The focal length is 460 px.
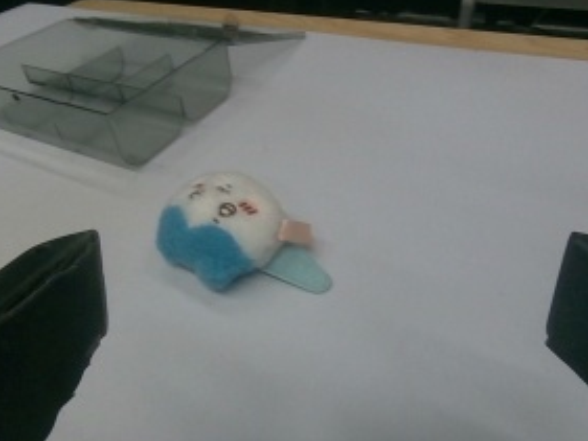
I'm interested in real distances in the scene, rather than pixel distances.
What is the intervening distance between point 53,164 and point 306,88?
0.197m

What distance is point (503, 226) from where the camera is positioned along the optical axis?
23.6 cm

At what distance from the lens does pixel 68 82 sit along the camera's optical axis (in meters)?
0.364

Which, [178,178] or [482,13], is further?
[482,13]

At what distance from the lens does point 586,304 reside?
0.264ft

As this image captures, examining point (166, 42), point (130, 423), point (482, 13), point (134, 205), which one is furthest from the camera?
point (482, 13)

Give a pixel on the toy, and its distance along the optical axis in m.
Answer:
[229,226], 0.203 m

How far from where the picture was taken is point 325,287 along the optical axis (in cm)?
21.3

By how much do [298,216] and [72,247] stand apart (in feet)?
0.594

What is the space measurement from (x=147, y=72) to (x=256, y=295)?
0.237 meters

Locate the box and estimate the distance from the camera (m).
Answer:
(93, 84), 0.351 m

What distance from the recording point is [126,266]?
0.760ft

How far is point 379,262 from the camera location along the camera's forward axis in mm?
223

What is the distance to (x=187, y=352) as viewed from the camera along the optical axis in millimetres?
192

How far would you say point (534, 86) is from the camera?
0.344 metres

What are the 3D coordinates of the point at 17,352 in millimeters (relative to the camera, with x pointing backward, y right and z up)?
(-60, -37, -18)

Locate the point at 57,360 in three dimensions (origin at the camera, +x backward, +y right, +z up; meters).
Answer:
(-0.068, -0.036, -0.022)

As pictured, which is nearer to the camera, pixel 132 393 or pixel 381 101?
pixel 132 393

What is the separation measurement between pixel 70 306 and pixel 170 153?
0.817 ft
